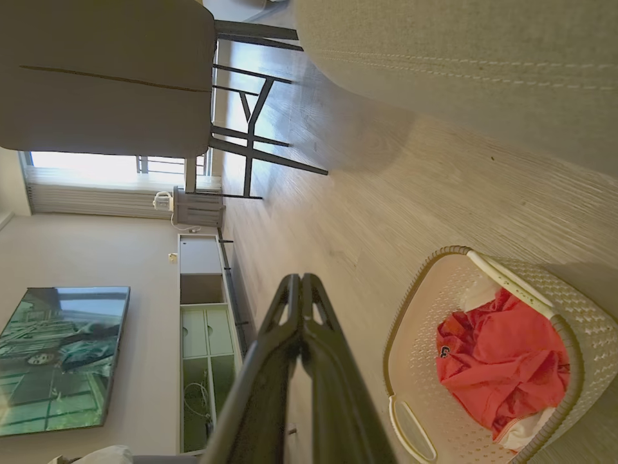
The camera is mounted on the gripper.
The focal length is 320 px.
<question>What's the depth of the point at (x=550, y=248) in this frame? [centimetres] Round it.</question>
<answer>45 centimetres.</answer>
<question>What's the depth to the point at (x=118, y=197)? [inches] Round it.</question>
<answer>128 inches.</answer>
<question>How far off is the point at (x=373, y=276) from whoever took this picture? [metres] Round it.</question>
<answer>0.87 metres.</answer>
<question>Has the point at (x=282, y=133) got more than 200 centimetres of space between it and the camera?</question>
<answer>No.</answer>
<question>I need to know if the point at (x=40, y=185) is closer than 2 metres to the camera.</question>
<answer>No.</answer>
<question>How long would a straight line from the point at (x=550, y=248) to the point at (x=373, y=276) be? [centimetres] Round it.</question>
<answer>46 centimetres.</answer>
